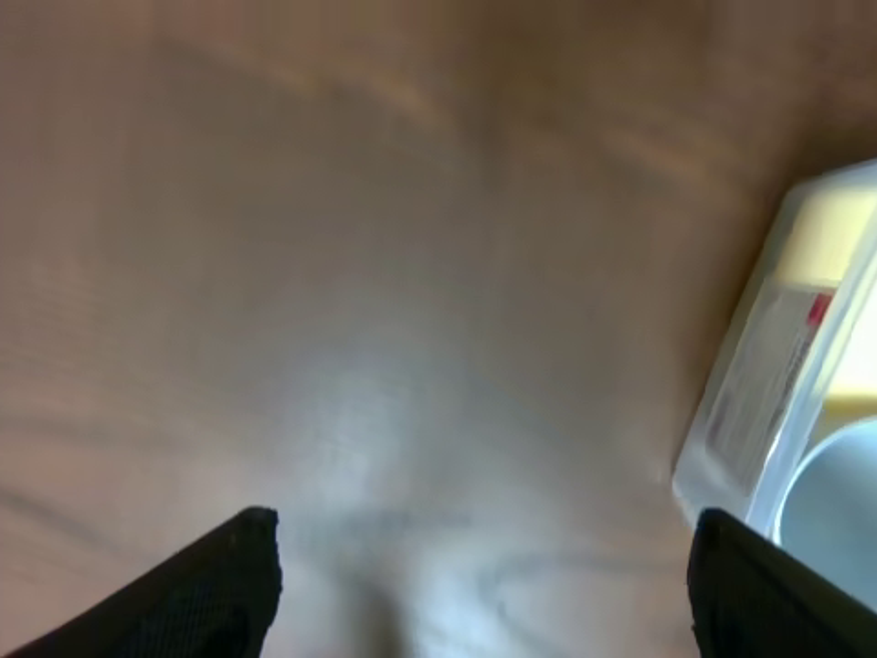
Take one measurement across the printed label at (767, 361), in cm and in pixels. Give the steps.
Physical size ≈ 7.6 cm
Endpoints: (725, 467), (798, 287)
Size in the image = √((798 - 725)² + (467 - 287)²) = 194 px
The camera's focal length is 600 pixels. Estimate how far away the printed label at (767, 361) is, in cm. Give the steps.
Depth = focal length × physical size / size in the image = 600 × 7.6 / 194 = 23.5 cm
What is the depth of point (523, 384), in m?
0.288
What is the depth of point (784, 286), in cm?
24.0
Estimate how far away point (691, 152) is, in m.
0.270
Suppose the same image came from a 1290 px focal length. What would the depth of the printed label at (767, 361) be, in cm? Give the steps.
Depth = focal length × physical size / size in the image = 1290 × 7.6 / 194 = 50.5 cm
